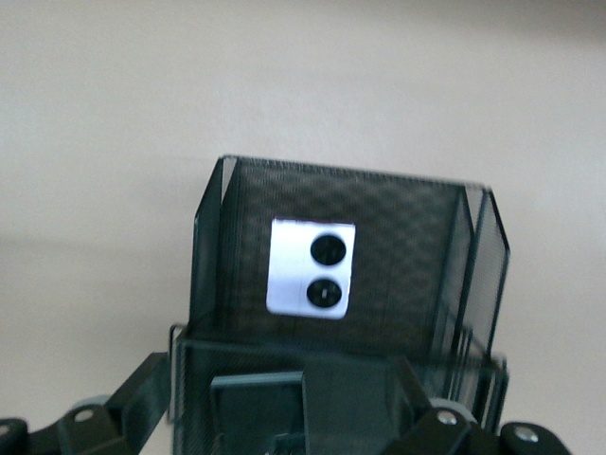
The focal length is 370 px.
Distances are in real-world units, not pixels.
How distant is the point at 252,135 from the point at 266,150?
0.022m

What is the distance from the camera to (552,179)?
396 mm

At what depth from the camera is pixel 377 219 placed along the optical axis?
0.400 metres

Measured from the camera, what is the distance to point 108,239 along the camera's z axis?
1.337 feet

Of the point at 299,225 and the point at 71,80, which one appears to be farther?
the point at 71,80

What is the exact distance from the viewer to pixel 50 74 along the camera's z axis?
380 mm

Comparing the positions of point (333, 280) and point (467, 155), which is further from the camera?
point (467, 155)

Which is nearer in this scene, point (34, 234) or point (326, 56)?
point (326, 56)

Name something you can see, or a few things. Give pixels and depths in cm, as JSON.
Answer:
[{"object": "lilac phone", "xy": [311, 269], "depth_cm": 32.6}]

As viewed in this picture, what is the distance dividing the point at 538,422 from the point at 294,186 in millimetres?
410

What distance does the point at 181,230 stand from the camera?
40.6cm

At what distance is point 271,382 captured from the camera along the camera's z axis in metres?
0.285

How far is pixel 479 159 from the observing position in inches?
15.44

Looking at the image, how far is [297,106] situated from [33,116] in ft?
0.924

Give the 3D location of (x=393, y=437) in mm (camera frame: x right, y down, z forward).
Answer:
(107, 253, 442)

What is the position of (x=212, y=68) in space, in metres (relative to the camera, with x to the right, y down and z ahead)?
(-0.096, -0.166, 0.378)

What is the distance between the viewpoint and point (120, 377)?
435 mm

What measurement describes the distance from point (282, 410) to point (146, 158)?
288 millimetres
